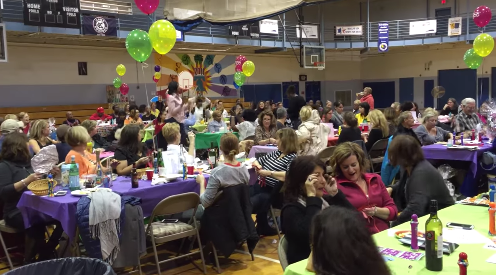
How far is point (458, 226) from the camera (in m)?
2.646
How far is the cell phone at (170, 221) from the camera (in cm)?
430.1
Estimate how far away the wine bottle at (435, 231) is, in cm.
202.9
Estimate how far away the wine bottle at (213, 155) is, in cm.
514.1
